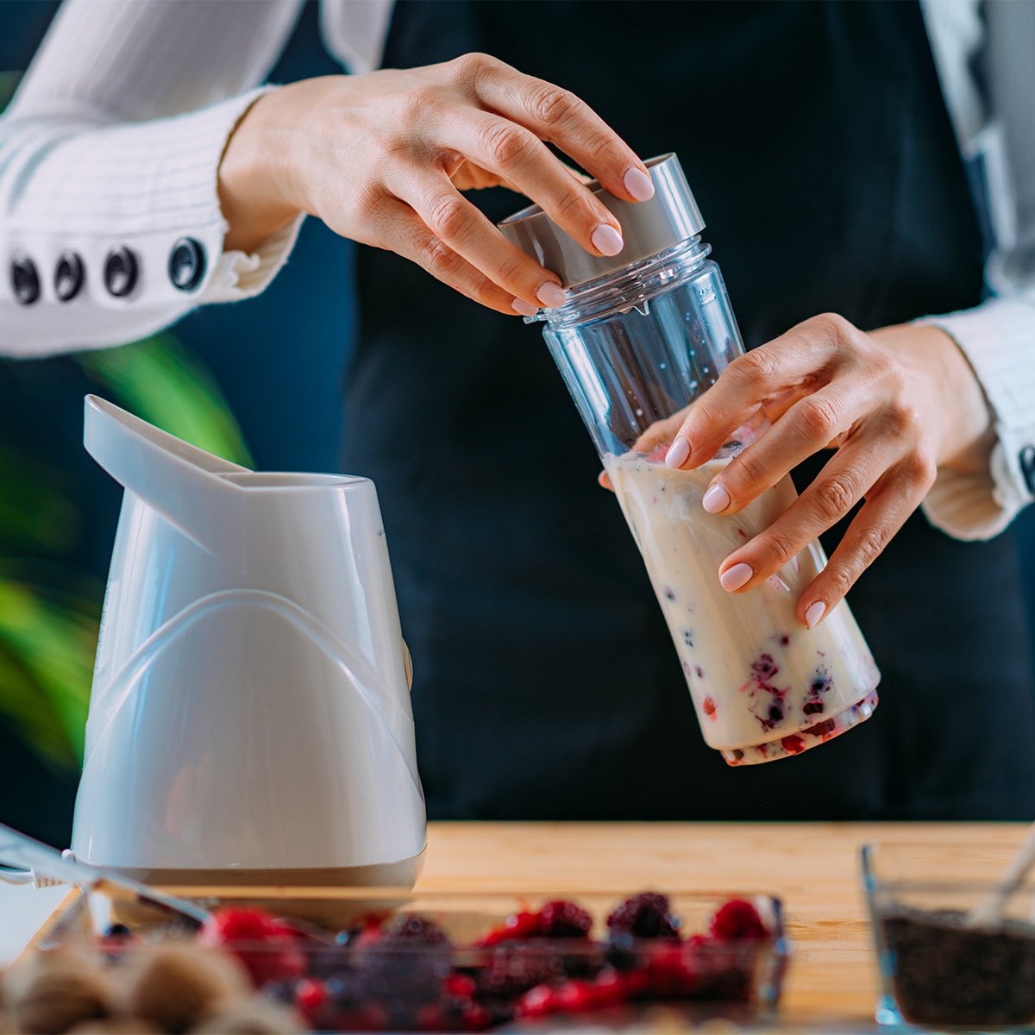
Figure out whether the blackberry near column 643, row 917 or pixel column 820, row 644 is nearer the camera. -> The blackberry near column 643, row 917.
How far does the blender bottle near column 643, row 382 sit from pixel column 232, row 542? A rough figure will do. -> 166 mm.
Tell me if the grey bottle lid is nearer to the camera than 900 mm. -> Yes.
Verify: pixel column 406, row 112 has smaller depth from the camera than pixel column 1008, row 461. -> Yes.
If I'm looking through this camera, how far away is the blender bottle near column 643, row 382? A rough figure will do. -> 701 mm.
